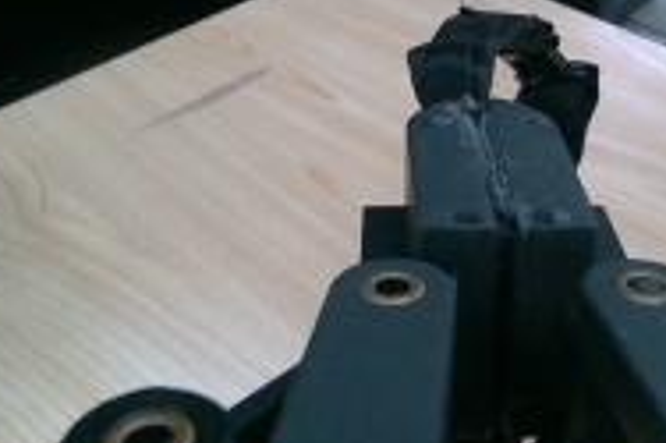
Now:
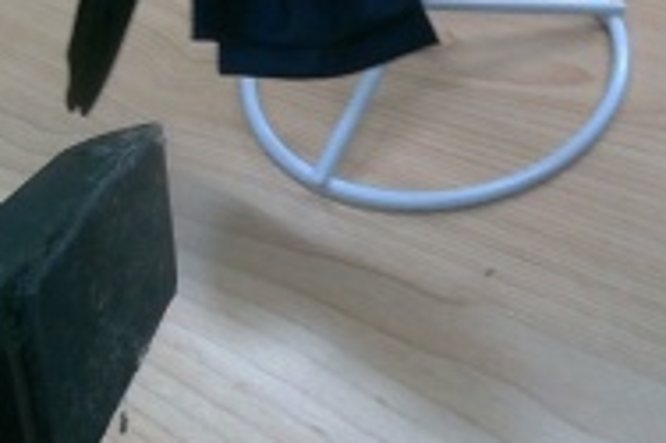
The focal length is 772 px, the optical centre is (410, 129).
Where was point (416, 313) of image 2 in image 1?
out of view
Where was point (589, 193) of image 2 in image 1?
out of view
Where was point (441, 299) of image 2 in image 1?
out of view
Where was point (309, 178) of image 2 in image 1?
out of view
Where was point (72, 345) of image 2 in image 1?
on the gripper
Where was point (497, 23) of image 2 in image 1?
out of view
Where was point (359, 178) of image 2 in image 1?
out of view
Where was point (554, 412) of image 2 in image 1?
out of view
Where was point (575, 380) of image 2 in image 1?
out of view
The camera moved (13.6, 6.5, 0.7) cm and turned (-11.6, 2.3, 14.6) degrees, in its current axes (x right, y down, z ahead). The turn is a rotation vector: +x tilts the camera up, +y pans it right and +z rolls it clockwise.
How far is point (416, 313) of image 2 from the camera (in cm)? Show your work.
Same point in image 1: out of view, so can't triangulate
Depth by eye ≈ 21.2 cm
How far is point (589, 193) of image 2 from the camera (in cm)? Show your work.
Same point in image 1: out of view, so can't triangulate
Depth by eye ≈ 23.1 cm
